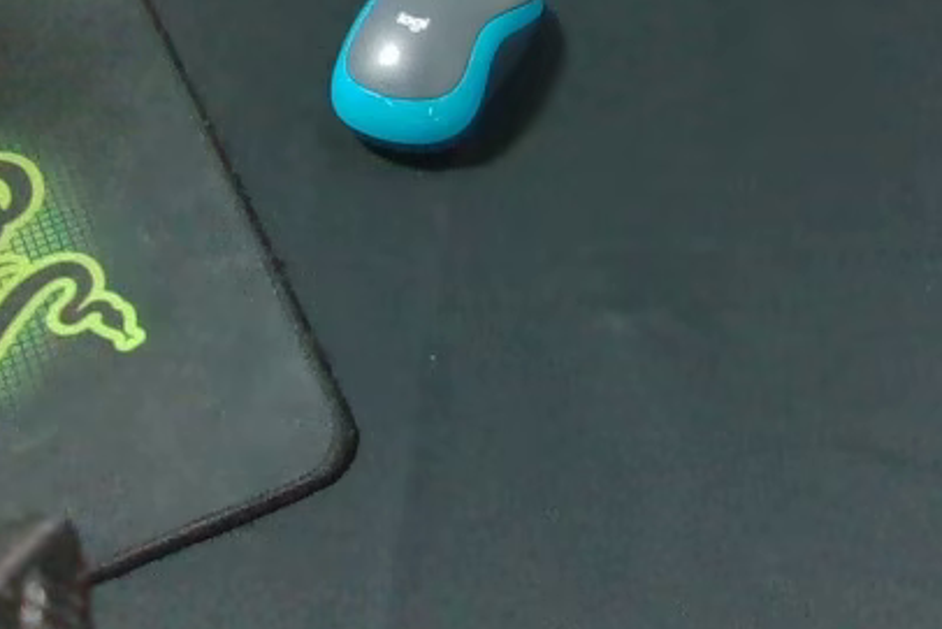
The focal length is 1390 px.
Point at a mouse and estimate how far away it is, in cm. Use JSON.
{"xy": [446, 26], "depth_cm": 49.0}
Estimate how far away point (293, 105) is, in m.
0.524
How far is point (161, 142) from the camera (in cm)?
51.1
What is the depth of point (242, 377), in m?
0.444
